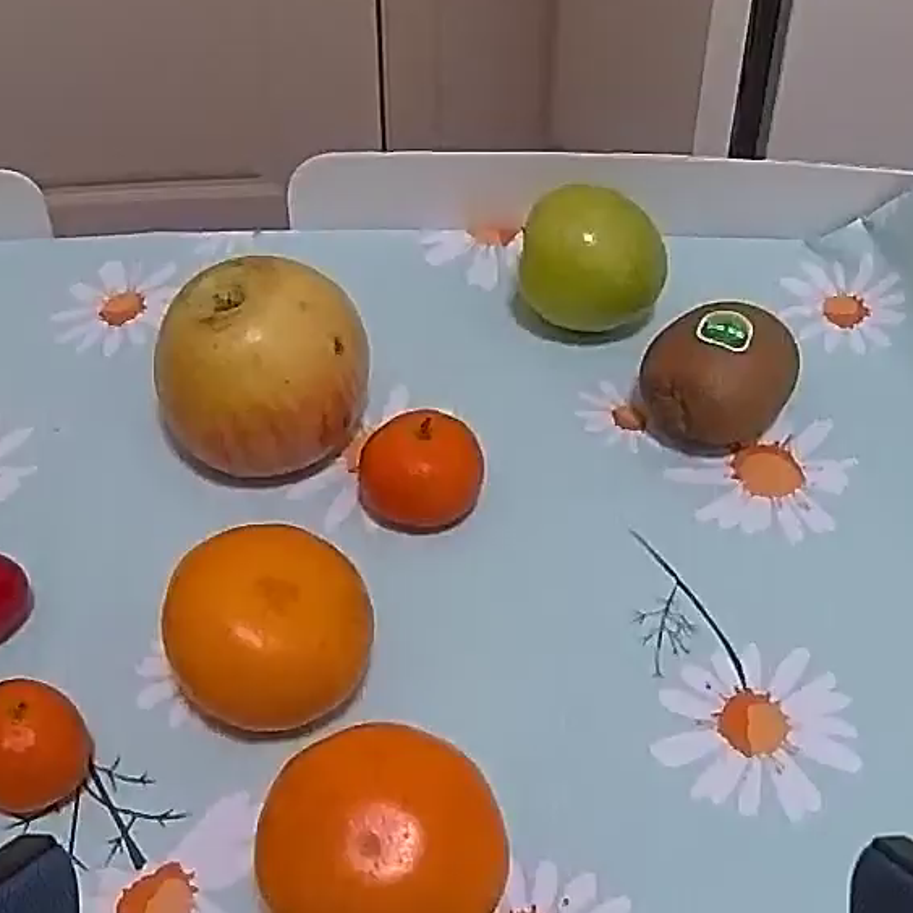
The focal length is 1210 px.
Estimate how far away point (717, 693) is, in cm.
35.2
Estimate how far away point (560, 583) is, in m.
0.379
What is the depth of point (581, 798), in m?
0.330
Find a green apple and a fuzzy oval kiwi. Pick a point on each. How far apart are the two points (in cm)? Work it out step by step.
Green apple: at (586, 250), depth ≈ 42.1 cm
Fuzzy oval kiwi: at (722, 373), depth ≈ 39.1 cm
Gap in the image plane ≈ 6.4 cm
Depth gap = 42.1 - 39.1 = 3.0 cm
Distance = √(gap in the image plane² + depth gap²) = √(6.4² + 3.0²) = 7.1 cm
